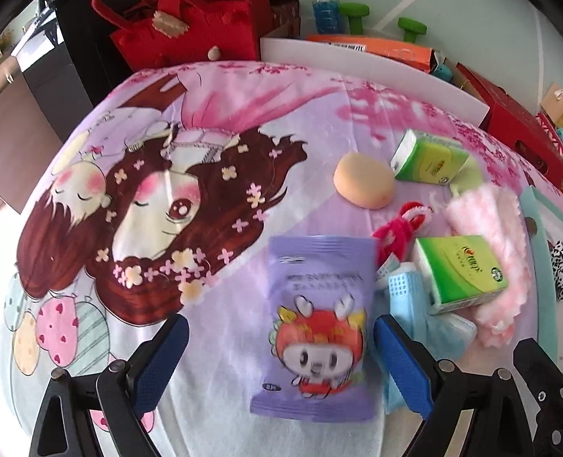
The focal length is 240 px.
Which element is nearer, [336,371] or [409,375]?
[409,375]

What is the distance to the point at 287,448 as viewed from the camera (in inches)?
3.57

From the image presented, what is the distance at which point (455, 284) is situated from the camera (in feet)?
0.352

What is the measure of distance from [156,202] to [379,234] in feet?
0.542

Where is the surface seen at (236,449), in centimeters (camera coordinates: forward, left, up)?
(9.0, 2.6, -12.5)

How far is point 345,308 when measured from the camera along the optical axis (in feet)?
0.349

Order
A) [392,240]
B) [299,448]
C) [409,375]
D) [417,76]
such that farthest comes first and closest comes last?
[417,76], [392,240], [299,448], [409,375]

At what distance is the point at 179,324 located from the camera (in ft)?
0.323

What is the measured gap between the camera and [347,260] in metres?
0.120

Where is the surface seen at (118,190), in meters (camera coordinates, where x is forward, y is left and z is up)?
(0.176, 0.147, 0.038)

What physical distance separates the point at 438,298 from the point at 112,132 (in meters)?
0.329

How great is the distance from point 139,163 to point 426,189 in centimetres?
26.7

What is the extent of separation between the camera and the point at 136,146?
19.8cm

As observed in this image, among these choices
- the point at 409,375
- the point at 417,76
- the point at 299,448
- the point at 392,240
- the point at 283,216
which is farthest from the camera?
the point at 417,76

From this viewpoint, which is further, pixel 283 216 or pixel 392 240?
pixel 283 216

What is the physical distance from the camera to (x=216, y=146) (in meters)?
0.201

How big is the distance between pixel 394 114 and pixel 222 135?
0.202 meters

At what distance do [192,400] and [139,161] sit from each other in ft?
0.665

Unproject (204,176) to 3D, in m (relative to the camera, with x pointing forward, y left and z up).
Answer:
(0.182, 0.062, 0.043)

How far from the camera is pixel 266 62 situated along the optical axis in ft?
1.042

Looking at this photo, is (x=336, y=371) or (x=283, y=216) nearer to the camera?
(x=336, y=371)

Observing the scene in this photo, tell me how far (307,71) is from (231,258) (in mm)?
299

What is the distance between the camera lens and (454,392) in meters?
0.046
